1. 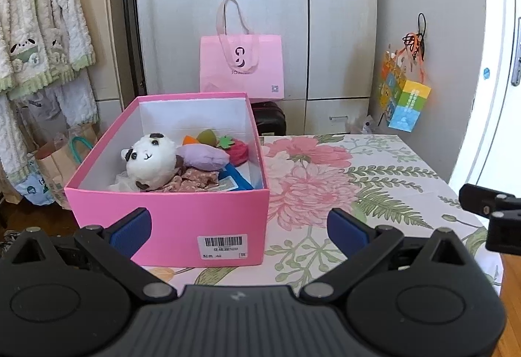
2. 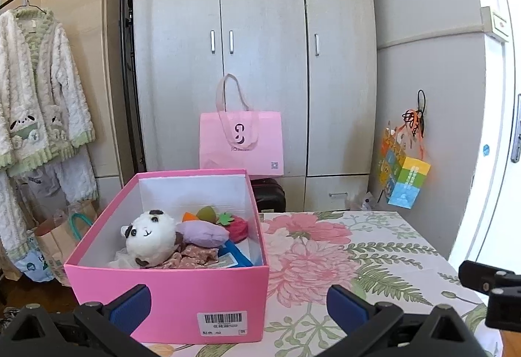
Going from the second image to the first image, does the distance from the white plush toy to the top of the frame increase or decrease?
Decrease.
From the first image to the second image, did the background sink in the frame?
Yes.
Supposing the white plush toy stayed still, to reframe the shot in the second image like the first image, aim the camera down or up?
Down.
